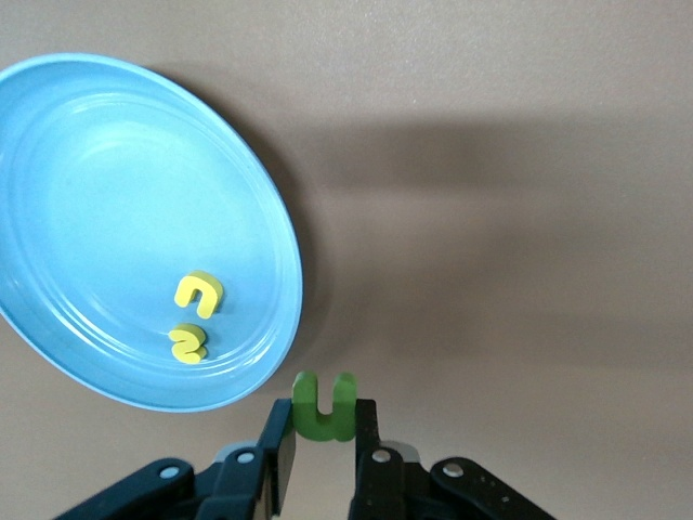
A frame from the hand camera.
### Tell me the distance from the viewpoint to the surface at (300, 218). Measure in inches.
8.6

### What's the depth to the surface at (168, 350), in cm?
26.2

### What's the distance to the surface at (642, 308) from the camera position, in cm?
20.8

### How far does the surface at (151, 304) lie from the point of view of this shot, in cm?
25.2

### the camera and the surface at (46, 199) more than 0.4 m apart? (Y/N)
N

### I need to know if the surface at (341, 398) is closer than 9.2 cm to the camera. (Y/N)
N

